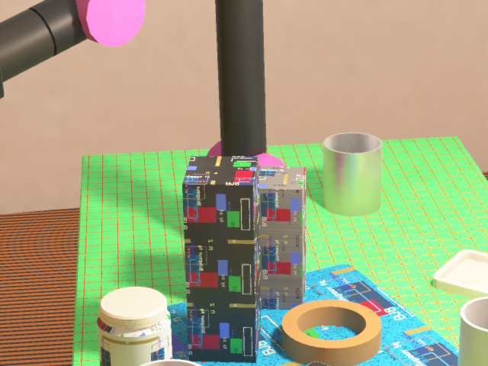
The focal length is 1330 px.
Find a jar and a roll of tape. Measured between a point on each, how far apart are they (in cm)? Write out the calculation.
Jar: pixel (133, 327), depth ≈ 131.1 cm
Roll of tape: pixel (332, 348), depth ≈ 140.7 cm
Gap in the image plane ≈ 20.5 cm
Depth gap = 140.7 − 131.1 = 9.6 cm
Straight-line distance = √(gap in the image plane² + depth gap²) = √(20.5² + 9.6²) = 22.6 cm
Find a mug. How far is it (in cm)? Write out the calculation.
Pixel: (352, 174)
Edges: (323, 174), (381, 175)
Span in the image = √((381 − 323)² + (175 − 174)²) = 58 px
Actual span ≈ 7.7 cm
Distance from the camera = focal length × actual span ÷ span in the image = 1330 × 7.7 ÷ 58 = 176.6 cm
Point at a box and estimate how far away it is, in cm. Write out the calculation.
Pixel: (222, 258)
Edges: (185, 259), (259, 258)
Span in the image = √((259 − 185)² + (259 − 258)²) = 74 px
Actual span ≈ 8.1 cm
Distance from the camera = focal length × actual span ÷ span in the image = 1330 × 8.1 ÷ 74 = 145.6 cm
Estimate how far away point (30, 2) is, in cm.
359.9
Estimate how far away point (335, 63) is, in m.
3.82
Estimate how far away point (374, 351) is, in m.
1.44
